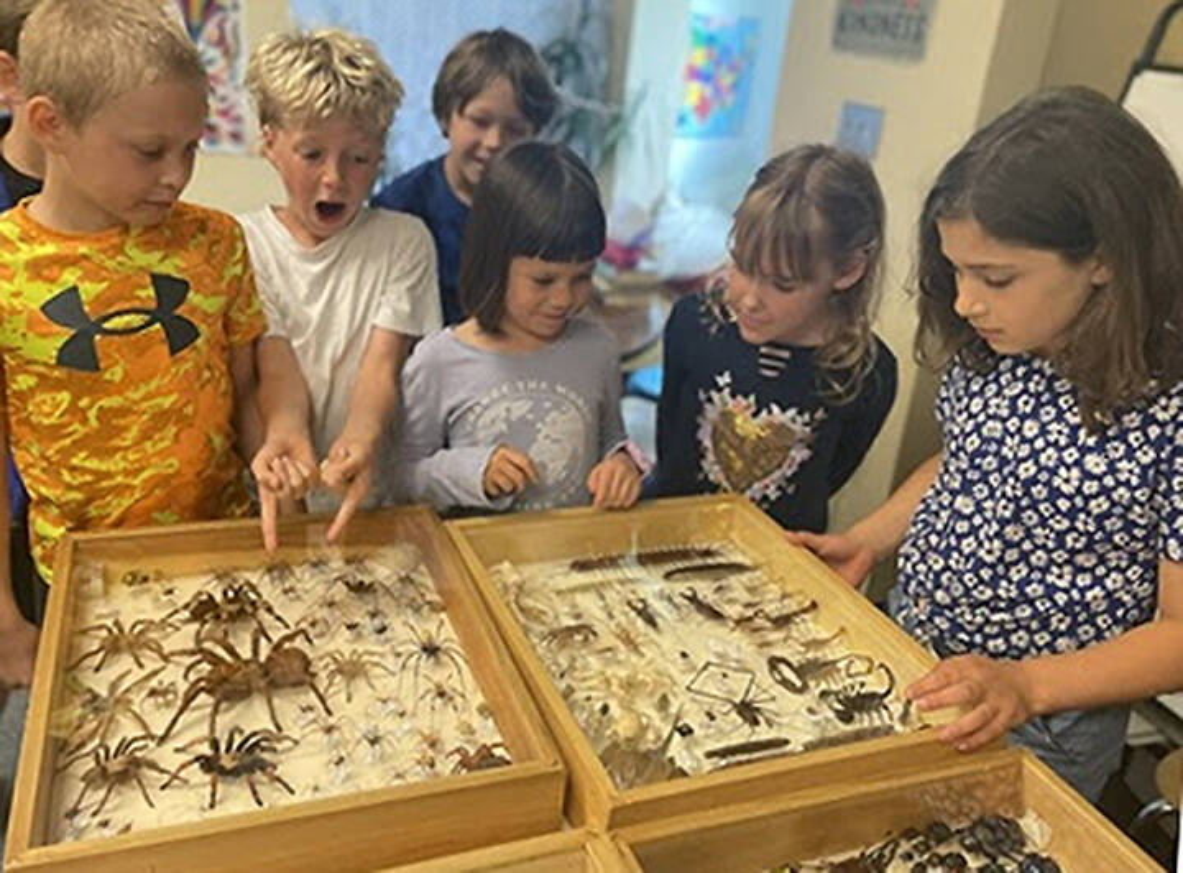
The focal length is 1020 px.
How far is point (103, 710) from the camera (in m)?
0.938
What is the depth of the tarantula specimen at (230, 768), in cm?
90.4
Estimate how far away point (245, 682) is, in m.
1.007
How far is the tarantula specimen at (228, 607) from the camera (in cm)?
109.7
